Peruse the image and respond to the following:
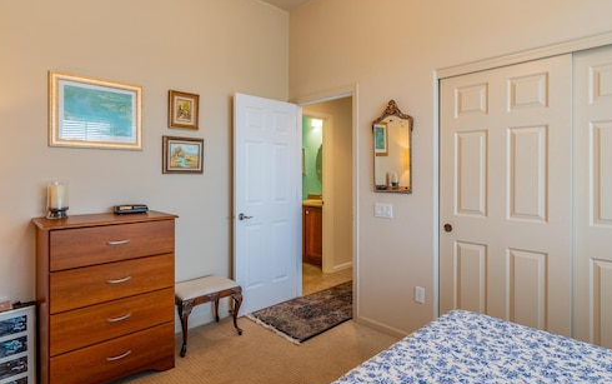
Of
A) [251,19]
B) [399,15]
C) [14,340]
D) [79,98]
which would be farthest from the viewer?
[251,19]

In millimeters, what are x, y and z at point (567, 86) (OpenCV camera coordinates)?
(1534, -613, 2165)

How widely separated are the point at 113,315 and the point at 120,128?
1.35m

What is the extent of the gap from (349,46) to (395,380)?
288cm

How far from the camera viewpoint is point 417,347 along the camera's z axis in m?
1.26

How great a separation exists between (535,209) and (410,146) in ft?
3.07

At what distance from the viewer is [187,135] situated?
2.97 metres

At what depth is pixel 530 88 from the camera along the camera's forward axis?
229 cm

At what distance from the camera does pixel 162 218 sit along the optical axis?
7.46ft

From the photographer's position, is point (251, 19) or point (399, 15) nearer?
point (399, 15)

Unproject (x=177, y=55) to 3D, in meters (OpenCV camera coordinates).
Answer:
(-1.08, -1.13, 2.92)

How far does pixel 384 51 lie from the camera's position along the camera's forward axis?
9.75 feet

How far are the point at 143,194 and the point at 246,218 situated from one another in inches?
36.5

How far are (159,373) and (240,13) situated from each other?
10.3 ft

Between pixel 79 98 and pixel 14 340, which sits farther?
pixel 79 98

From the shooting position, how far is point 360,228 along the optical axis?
10.2ft

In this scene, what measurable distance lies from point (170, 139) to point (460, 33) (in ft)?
7.59

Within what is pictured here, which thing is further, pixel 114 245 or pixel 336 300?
pixel 336 300

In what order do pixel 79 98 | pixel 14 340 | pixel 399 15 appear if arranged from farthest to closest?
pixel 399 15, pixel 79 98, pixel 14 340

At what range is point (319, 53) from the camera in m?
3.49

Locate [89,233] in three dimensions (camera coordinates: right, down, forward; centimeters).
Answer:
(-126, 24, 195)

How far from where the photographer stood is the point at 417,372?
1.09 metres

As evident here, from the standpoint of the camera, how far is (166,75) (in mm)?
2843
